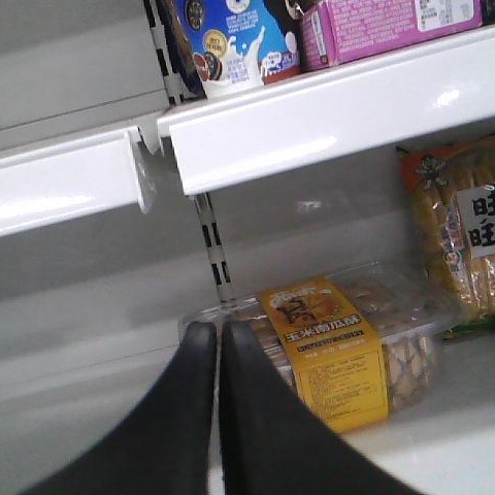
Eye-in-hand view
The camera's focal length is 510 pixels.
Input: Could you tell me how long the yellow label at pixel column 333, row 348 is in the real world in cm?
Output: 14.5
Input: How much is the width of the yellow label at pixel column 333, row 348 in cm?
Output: 6.9
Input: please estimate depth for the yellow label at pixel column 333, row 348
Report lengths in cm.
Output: 39.1
